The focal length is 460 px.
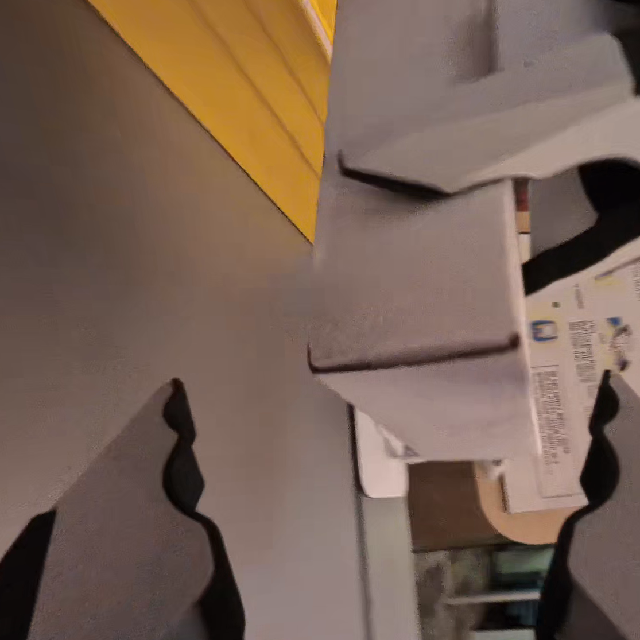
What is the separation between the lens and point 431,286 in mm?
110

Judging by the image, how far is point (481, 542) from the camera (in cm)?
243.6

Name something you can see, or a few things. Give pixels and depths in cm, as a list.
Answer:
- wooden board (516,524): 37.1 cm
- yellow bin (215,21): 28.1 cm

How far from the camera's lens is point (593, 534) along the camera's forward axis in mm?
65

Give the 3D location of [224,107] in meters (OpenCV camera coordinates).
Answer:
(-0.053, -0.126, 0.332)

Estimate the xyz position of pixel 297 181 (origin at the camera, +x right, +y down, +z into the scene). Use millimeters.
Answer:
(-11, -101, 389)

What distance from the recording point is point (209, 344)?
29.4cm

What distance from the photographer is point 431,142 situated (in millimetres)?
112

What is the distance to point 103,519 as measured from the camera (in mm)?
83

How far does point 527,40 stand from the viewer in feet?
0.389

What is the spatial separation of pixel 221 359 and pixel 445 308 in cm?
21.5

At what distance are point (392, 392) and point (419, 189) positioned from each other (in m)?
0.052

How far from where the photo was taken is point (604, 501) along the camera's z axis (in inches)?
2.86

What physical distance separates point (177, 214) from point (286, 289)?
0.120m
